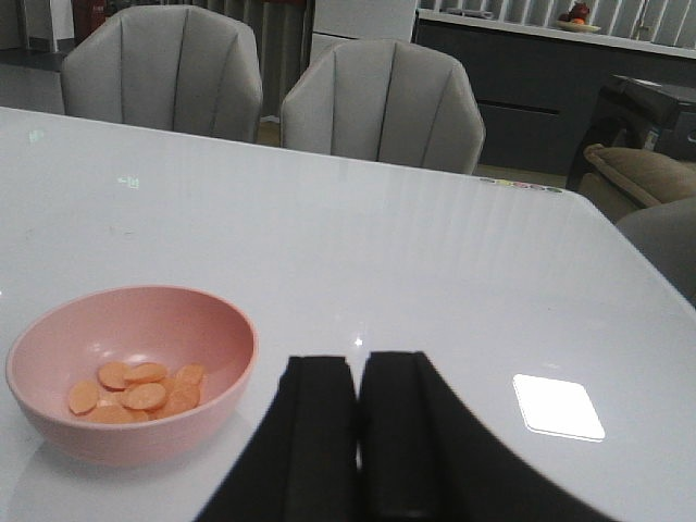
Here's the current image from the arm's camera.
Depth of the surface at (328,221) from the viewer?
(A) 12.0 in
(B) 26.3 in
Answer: (B)
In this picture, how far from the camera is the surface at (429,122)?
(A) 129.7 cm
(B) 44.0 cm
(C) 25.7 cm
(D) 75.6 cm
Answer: (A)
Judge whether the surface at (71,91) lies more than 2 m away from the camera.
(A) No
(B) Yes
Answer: (A)
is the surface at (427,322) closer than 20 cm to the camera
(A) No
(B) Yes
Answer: (A)
